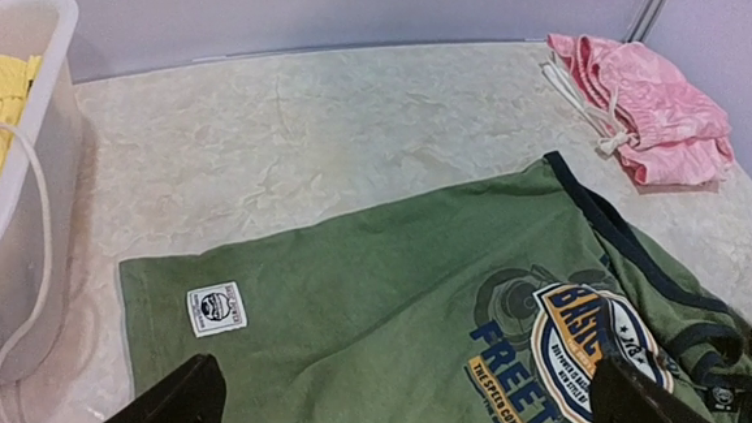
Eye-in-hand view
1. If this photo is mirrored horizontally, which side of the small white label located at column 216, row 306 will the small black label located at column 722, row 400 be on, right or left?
left
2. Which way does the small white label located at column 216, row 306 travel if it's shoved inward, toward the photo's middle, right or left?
right
